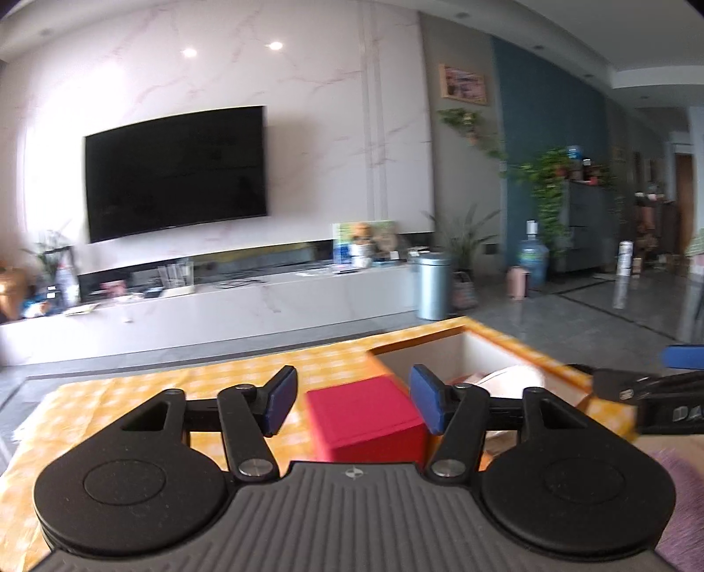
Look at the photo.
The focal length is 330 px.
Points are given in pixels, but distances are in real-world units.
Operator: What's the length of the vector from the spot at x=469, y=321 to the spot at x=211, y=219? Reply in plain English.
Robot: About 1.56 meters, straight-line.
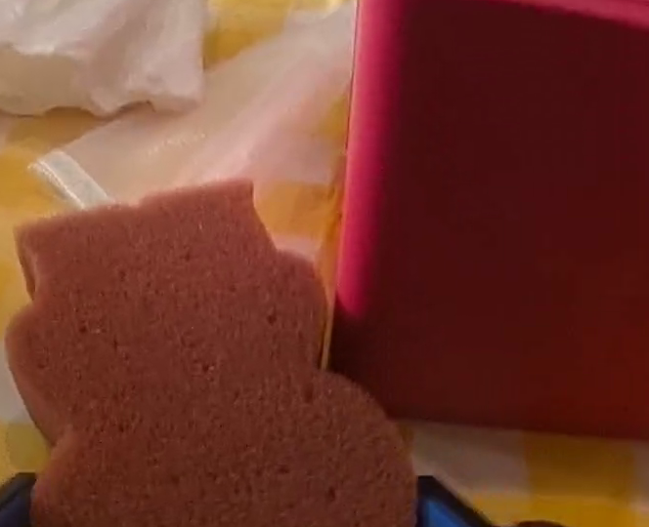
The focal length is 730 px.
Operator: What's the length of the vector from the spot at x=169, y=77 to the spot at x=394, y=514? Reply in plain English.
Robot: About 0.21 meters, straight-line.
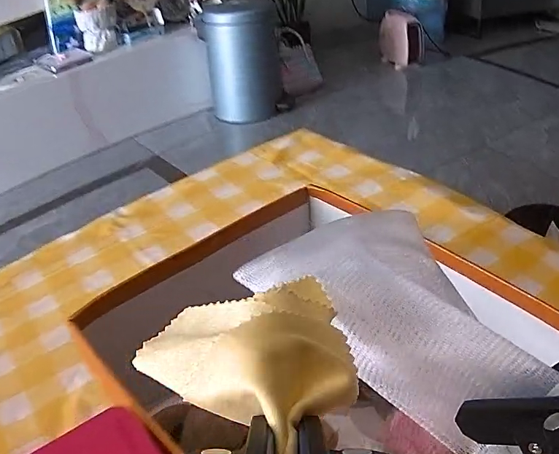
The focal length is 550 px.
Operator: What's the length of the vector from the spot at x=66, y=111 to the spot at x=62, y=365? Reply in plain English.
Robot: About 1.39 meters, straight-line.
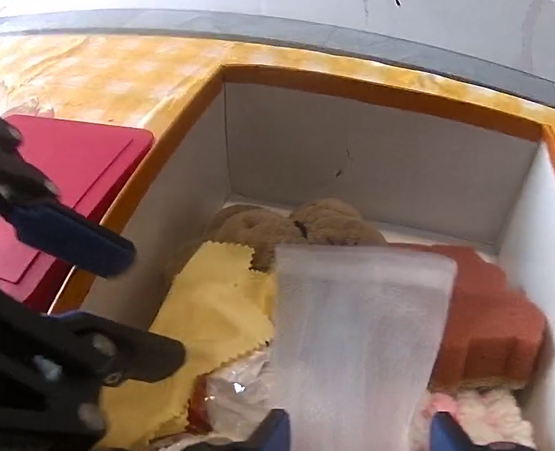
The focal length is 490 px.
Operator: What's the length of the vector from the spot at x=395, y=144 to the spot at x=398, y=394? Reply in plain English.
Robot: About 0.17 meters, straight-line.
